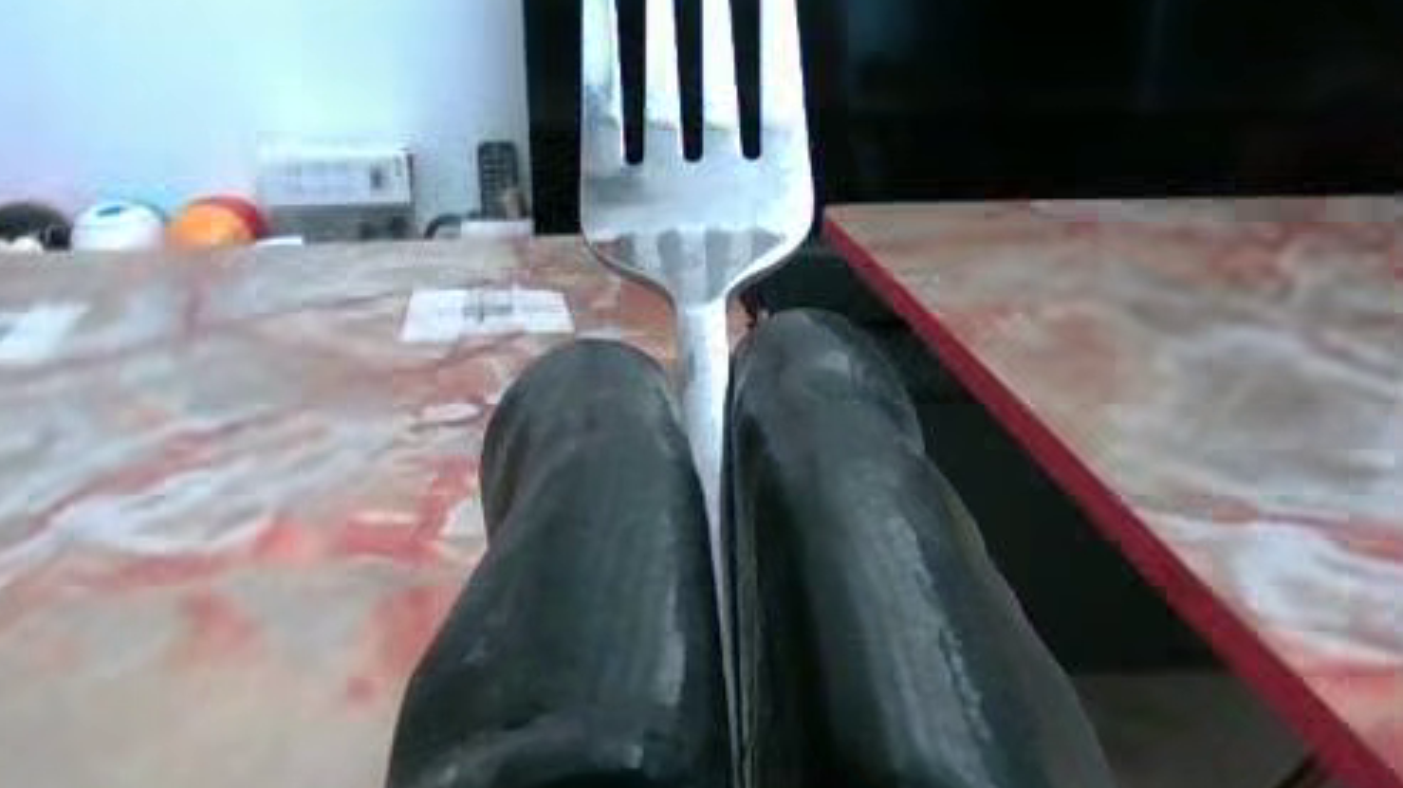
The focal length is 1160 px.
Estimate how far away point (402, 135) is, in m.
1.15
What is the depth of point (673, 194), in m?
0.12
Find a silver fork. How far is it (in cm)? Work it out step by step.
Pixel: (695, 229)
Endpoints: (581, 220), (812, 220)
Size in the image = 812 - 581 = 231 px
Physical size: about 2.3 cm
Distance from the camera = focal length * physical size / size in the image = 1160 * 2.3 / 231 = 11.5 cm
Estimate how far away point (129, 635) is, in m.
0.38
